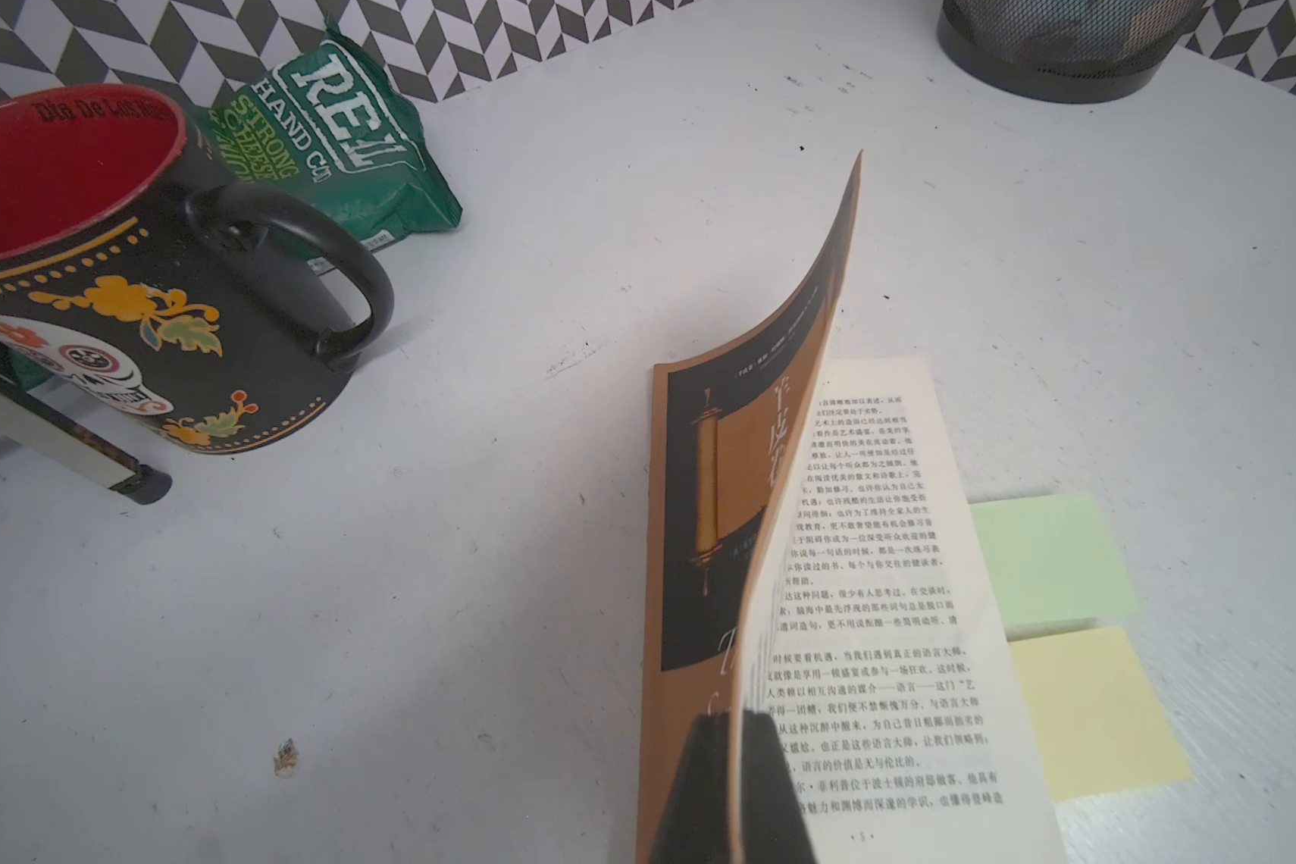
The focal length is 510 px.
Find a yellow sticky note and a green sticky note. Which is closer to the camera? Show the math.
Yellow sticky note: at (1103, 729), depth: about 19.8 cm
Green sticky note: at (1052, 555), depth: about 23.0 cm
Depths: 19.8 < 23.0
Closer: yellow sticky note
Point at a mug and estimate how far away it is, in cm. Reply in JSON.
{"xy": [102, 249], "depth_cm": 18.4}
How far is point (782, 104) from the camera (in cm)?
41.0
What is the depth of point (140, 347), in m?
0.209
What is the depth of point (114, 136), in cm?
22.5
